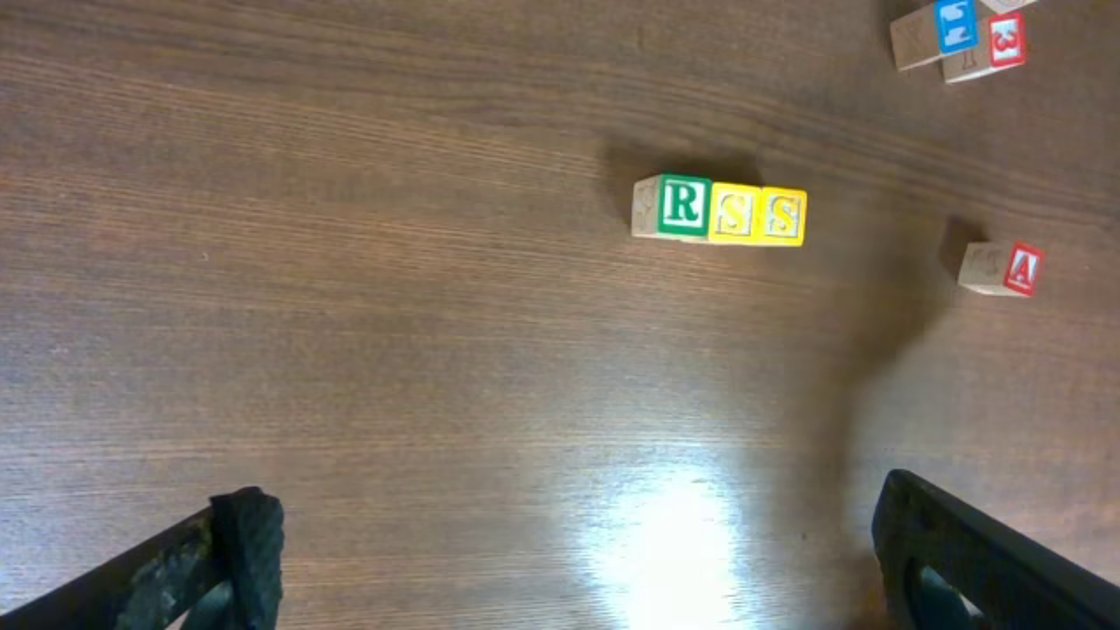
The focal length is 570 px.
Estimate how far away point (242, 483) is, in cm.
26.7
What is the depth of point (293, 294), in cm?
26.5
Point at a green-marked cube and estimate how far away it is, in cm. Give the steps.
Position in the image: (671, 212)
Opposite edges: (634, 204), (709, 208)
Span in the image = sqrt((709 - 634)**2 + (208 - 204)**2) = 75 px
Actual span ~ 3.9 cm
Distance = focal length * actual span / span in the image = 570 * 3.9 / 75 = 29.6 cm
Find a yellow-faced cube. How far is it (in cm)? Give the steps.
Position in the image: (737, 200)
Opposite edges: (732, 242), (738, 186)
Span in the image = sqrt((738 - 732)**2 + (242 - 186)**2) = 56 px
Actual span ~ 2.9 cm
Distance = focal length * actual span / span in the image = 570 * 2.9 / 56 = 29.5 cm
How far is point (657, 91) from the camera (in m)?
0.312
